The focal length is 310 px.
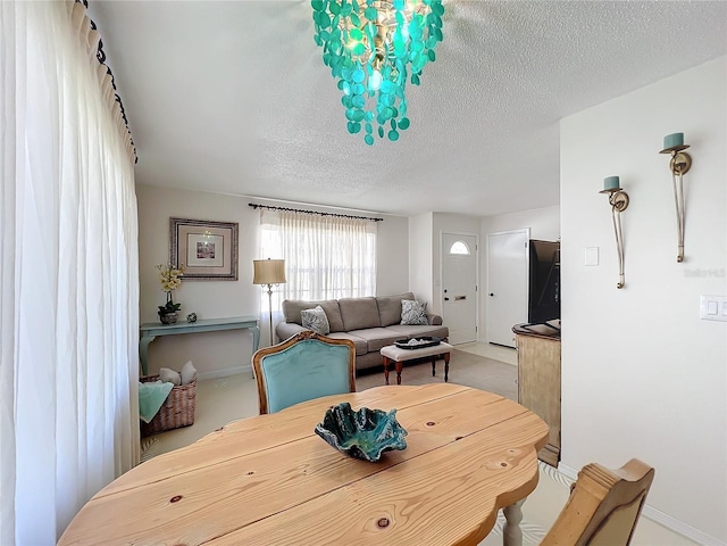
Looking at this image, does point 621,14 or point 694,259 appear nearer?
point 621,14

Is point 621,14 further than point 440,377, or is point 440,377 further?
point 440,377

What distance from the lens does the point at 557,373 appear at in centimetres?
223

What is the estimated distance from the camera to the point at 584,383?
196 cm

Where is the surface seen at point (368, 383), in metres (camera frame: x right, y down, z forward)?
(0.06, 1.33, 3.73)

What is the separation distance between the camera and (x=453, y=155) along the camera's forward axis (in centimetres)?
267

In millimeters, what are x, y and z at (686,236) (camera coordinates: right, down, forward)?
(1623, -185, 1562)

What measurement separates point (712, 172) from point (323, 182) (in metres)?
2.95

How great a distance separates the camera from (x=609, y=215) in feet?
6.11

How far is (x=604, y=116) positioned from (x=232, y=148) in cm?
260

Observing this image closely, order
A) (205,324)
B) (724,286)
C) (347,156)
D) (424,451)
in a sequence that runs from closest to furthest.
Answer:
(424,451) < (724,286) < (347,156) < (205,324)

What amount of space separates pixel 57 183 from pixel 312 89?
125 centimetres

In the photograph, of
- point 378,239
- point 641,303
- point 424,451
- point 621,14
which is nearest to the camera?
point 424,451

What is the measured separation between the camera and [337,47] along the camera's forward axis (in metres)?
1.16

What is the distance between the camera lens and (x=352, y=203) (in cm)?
450

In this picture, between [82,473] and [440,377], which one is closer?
[82,473]

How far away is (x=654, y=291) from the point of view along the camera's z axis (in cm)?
167

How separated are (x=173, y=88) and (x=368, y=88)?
3.58 feet

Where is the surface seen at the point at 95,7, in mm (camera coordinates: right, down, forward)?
(-1018, -1009, 1183)

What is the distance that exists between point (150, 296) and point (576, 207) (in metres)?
4.25

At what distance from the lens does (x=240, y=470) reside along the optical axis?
0.91 metres

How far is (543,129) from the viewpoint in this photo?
219 cm

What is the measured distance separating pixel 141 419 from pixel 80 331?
6.05 feet
